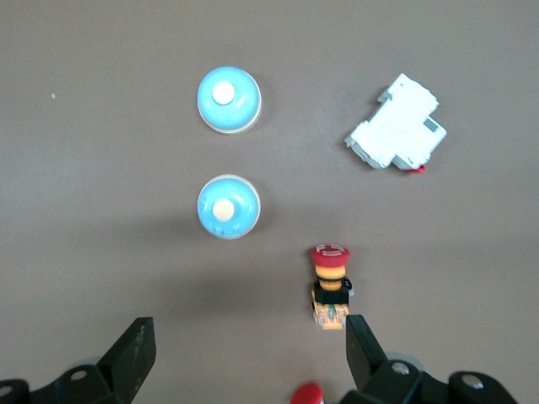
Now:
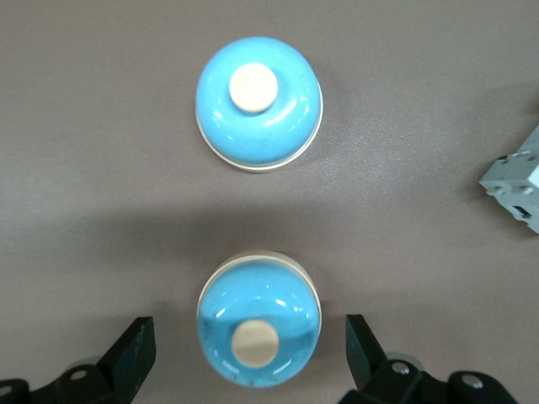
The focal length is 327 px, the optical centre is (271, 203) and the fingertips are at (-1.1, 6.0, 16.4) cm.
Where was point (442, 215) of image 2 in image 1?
[325, 157]
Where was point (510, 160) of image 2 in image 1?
[356, 129]
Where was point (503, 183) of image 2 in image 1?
[353, 141]
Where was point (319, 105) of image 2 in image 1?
[258, 99]
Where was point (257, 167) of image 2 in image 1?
[227, 131]
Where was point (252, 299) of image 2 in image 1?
[223, 193]
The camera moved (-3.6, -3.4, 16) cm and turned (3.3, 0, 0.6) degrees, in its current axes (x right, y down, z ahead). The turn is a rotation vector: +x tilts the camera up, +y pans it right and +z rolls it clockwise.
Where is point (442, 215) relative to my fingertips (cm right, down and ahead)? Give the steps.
In image 1: (325, 157)
Lens distortion: small
With the camera's turn undone = (325, 157) rotated by (-3.3, 0, -0.6) degrees = (324, 176)
Parallax in x = 324 - 442 = -118 px
Pixels from centre = 324 - 271 = 53 px
Depth = (focal length * move right - pixels from centre * move ahead) / parallax = (327 * (-3.6) - 53 * 16) / (-118) = (-1177.2 - 848) / (-118) = -2025.2 / (-118) = 17.2 cm
Right of the camera = (x - centre x) * depth / focal length = (442 - 271) * 17.2 / 327 = 9.0 cm
Down from the camera = (y - centre y) * depth / focal length = (215 - 203) * 17.2 / 327 = 0.6 cm
Offset = (right, down, depth) - fingertips = (9.0, 0.6, 17.2) - (-1.1, 6.0, 16.4) = (10.1, -5.4, 0.8) cm
Would the fingertips close on that exact spot? no
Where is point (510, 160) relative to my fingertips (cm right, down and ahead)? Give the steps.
In image 1: (356, 129)
Lens distortion: small
With the camera's turn undone = (356, 129) rotated by (-3.3, 0, -0.6) degrees = (354, 148)
Parallax in x = 354 - 510 = -156 px
Pixels from centre = 354 - 271 = 83 px
Depth = (focal length * move right - pixels from centre * move ahead) / parallax = (327 * (-3.6) - 83 * 16) / (-156) = (-1177.2 - 1328) / (-156) = -2505.2 / (-156) = 16.1 cm
Right of the camera = (x - centre x) * depth / focal length = (510 - 271) * 16.1 / 327 = 11.8 cm
Down from the camera = (y - centre y) * depth / focal length = (160 - 203) * 16.1 / 327 = -2.1 cm
Offset = (right, down, depth) - fingertips = (11.8, -2.1, 16.1) - (-1.1, 6.0, 16.4) = (12.9, -8.1, -0.3) cm
Would the fingertips close on that exact spot? no
